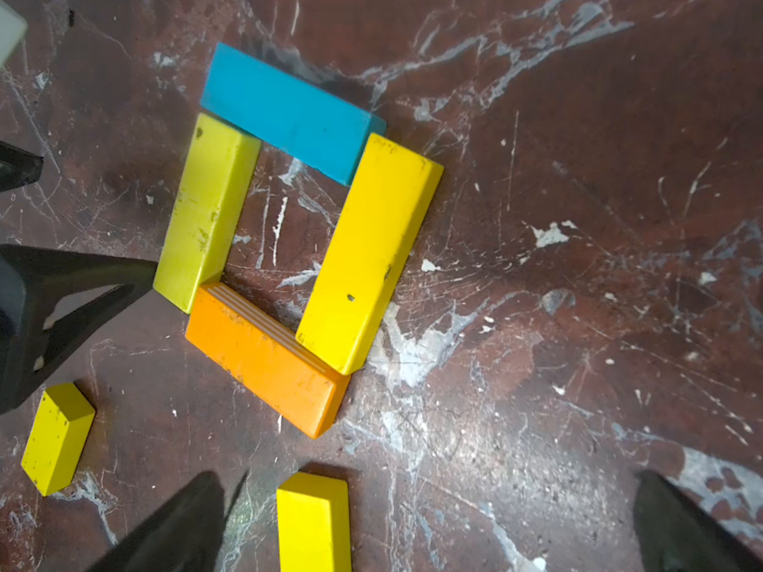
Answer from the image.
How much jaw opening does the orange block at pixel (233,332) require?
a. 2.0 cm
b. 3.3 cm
b
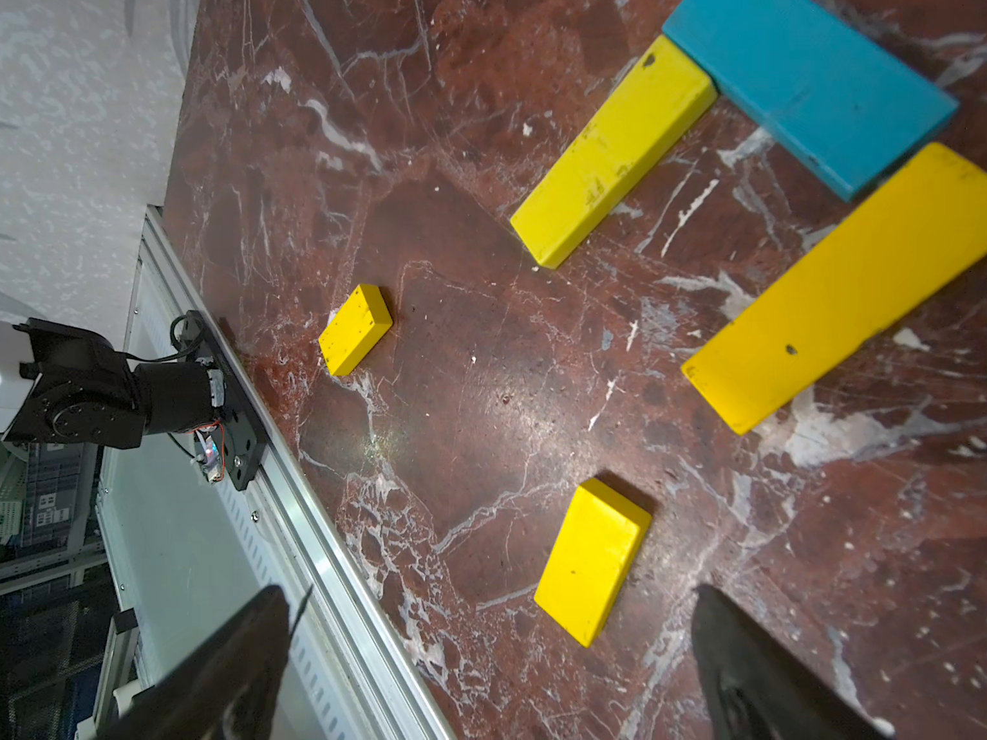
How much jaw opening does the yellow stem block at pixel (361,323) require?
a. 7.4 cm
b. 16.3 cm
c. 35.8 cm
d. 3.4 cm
d
